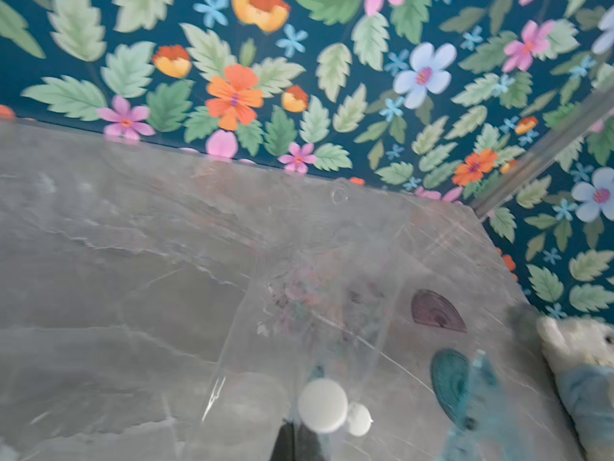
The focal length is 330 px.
[INFO] pixel 435,5 distance to camera: 41.7 centimetres.
[INFO] distance camera to pixel 132,57: 37.2 centimetres.
[INFO] depth reading for pixel 387,91: 49.0 centimetres.
